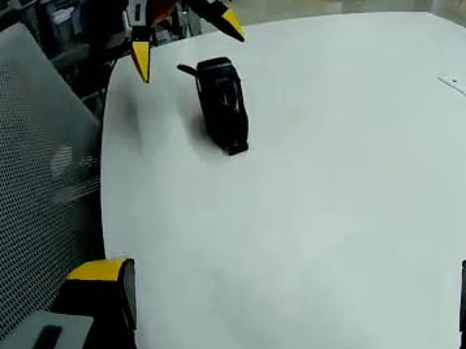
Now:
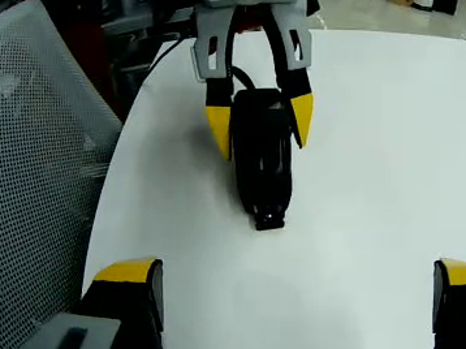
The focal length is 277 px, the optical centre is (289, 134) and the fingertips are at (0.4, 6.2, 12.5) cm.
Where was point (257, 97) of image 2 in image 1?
[209, 62]
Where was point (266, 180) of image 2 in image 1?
[229, 117]
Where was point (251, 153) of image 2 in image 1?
[215, 91]
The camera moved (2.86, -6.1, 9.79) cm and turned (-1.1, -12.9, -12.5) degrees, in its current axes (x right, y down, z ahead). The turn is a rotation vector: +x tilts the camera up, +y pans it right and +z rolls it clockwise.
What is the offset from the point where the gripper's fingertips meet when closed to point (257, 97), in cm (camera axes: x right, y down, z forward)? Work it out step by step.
Same point in image 1: (209, 62)
Lens distortion: too large to triangulate
Depth by eye ~ 21.1 cm
Right of the camera = (x - centre x) * depth / focal length = (257 - 289) * 21.1 / 277 = -2.4 cm
Down from the camera = (y - centre y) * depth / focal length = (97 - 134) * 21.1 / 277 = -2.8 cm
From the fingertips = (right, down, depth) - fingertips = (-2.4, -2.8, 21.1) - (0.4, 6.2, 12.5) = (-2.8, -9.0, 8.6) cm
Would closing now pinch that exact spot? no
